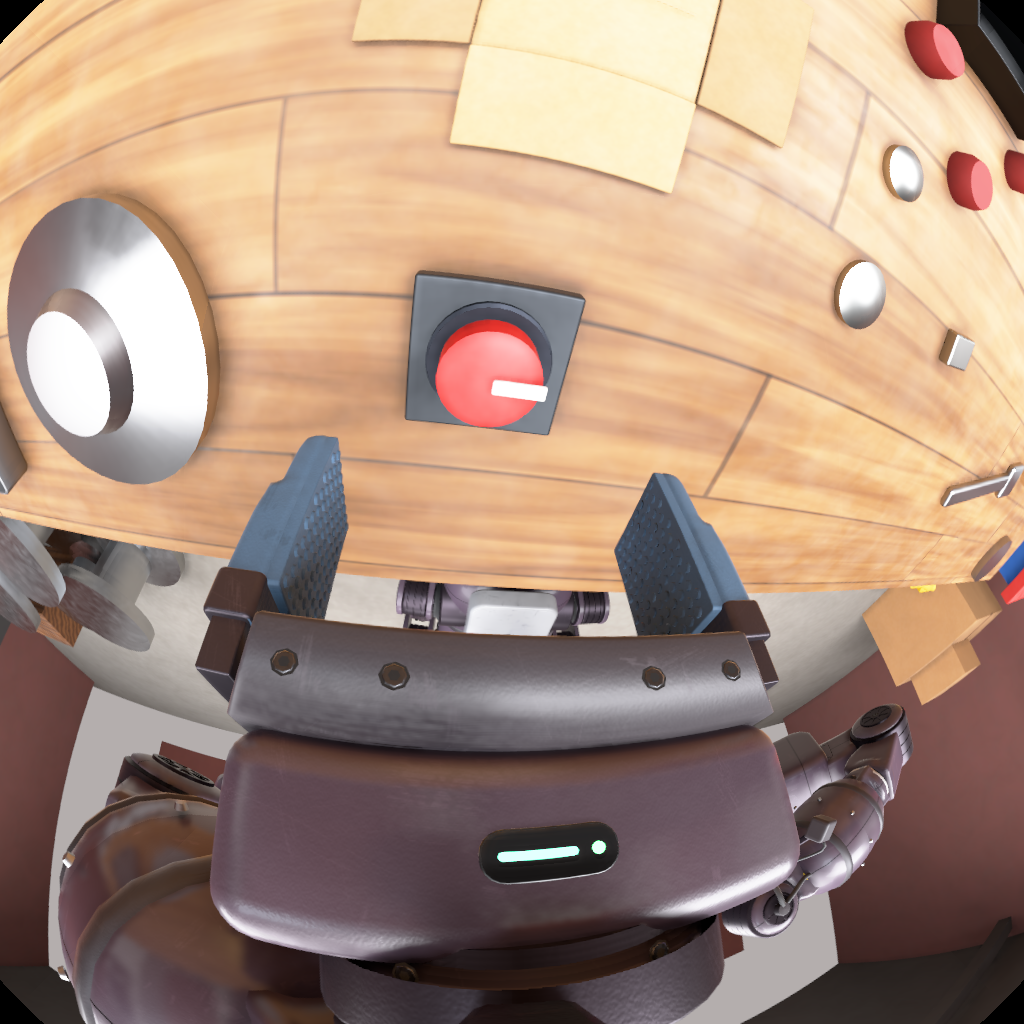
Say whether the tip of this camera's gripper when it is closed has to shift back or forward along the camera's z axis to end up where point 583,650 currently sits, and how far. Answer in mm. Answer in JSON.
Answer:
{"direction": "back", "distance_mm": 63}

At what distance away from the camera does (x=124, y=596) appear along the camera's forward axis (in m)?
1.11

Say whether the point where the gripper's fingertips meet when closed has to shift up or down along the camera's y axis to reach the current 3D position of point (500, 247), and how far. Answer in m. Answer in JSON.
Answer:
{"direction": "up", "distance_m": 0.139}

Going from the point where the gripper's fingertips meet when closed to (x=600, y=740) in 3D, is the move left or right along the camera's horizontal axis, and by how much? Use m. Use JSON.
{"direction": "right", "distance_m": 0.019}

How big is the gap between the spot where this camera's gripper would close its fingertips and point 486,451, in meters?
0.16

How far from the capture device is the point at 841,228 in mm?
170

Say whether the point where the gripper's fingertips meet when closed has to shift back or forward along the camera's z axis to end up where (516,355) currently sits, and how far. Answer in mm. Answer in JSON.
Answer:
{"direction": "forward", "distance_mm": 65}

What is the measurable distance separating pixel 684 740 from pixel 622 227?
23.6cm

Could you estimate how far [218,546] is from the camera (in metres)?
0.34

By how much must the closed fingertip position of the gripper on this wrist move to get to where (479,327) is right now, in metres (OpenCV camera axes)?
(-0.011, -0.089, 0.065)

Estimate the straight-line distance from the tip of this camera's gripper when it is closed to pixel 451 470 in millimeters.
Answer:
175

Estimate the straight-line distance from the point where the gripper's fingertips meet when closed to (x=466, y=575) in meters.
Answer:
0.26

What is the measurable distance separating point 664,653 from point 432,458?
24.5 cm

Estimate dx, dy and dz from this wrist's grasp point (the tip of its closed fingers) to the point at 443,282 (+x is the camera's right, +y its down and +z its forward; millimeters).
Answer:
(-30, -117, 64)

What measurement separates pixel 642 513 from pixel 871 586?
0.67 m

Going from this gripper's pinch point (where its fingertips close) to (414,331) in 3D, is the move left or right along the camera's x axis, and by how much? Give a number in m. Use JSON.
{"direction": "left", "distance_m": 0.048}

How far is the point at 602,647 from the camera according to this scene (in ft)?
0.23

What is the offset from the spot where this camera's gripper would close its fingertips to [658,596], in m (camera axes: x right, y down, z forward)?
(0.049, 0.028, -0.015)

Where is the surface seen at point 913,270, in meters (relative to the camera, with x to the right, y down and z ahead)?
(0.315, -0.190, 0.178)

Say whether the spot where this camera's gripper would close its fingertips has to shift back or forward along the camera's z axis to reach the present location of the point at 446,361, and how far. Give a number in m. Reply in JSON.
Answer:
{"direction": "forward", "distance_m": 0.067}
